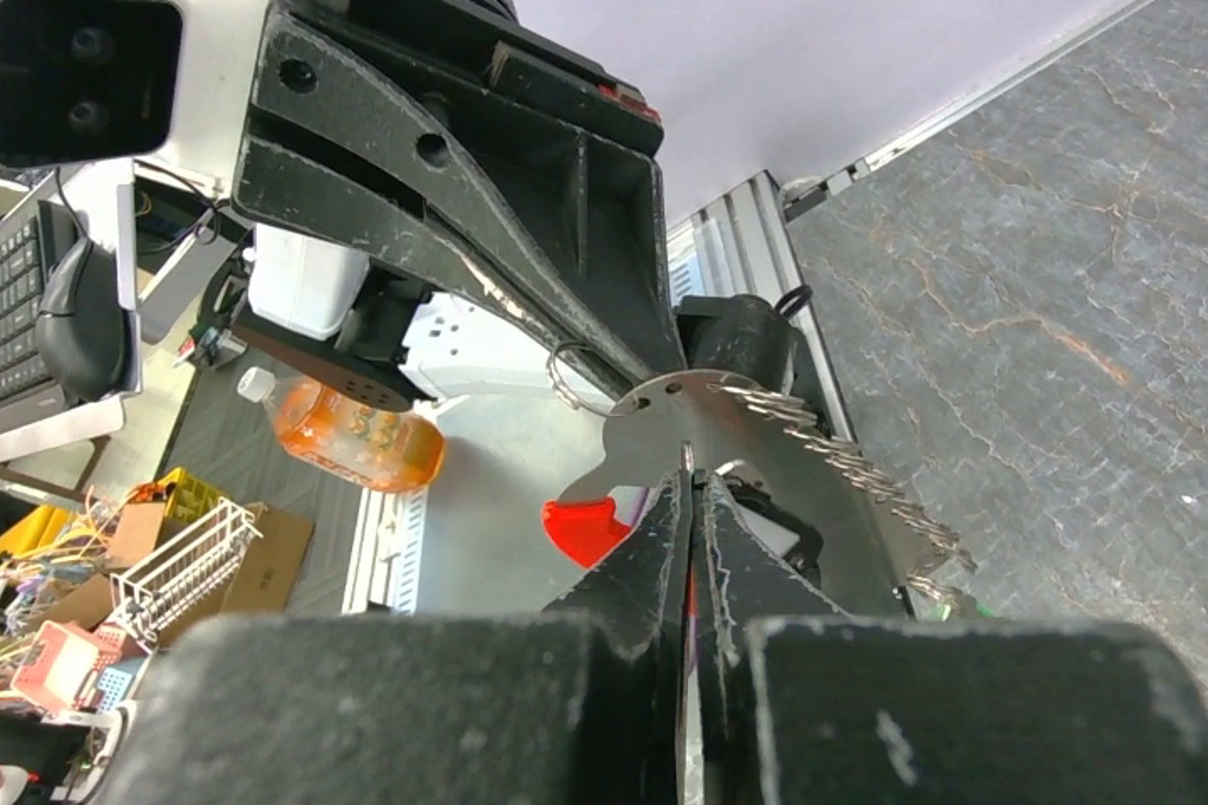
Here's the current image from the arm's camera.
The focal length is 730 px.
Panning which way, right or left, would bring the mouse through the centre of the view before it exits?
Left
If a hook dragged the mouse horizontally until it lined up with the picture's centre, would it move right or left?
Right
